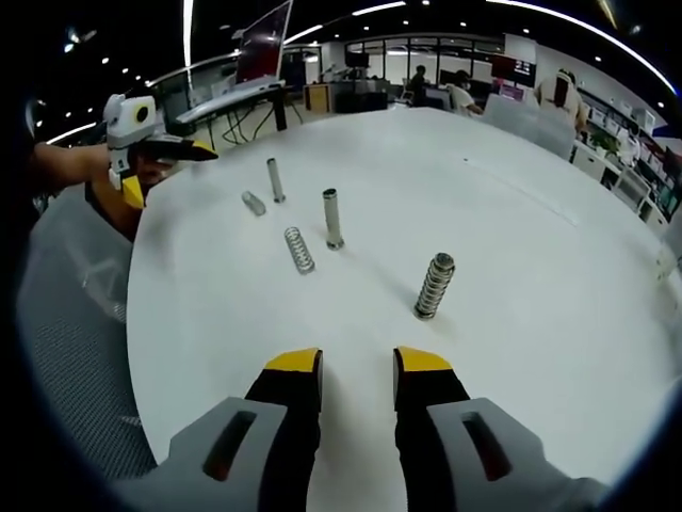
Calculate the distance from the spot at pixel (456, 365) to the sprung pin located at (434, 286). My estimate is 59 millimetres.
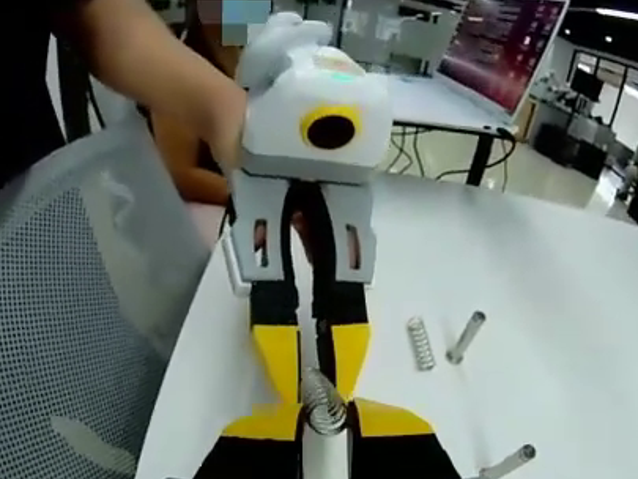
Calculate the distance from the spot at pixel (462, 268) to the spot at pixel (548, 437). My estimate is 231 millimetres.
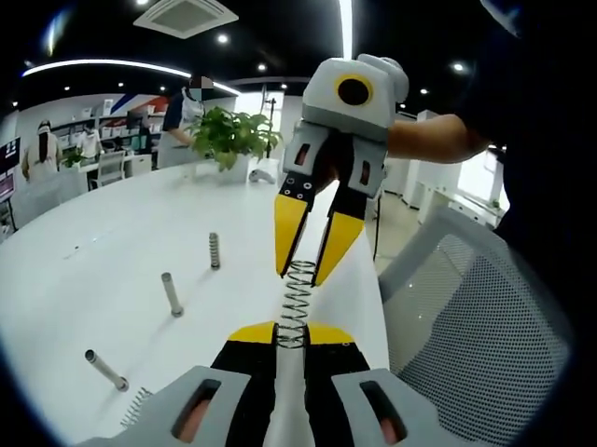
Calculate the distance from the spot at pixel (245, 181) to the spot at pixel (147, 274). My estimate is 673 millimetres.
